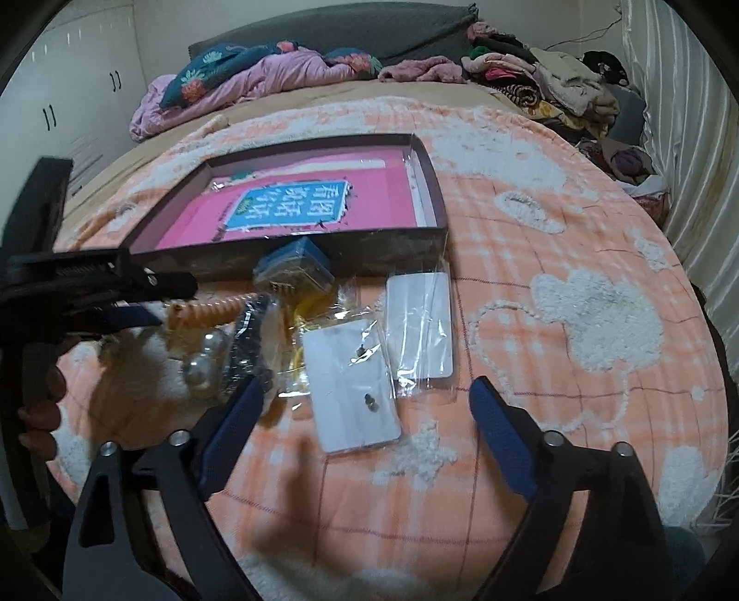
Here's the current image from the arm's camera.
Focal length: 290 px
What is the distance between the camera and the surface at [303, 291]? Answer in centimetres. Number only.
17.4

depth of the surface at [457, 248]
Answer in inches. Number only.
8.3

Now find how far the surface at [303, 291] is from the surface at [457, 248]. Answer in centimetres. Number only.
12.1

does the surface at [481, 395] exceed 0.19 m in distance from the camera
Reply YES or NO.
NO.

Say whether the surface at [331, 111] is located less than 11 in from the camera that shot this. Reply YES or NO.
NO.

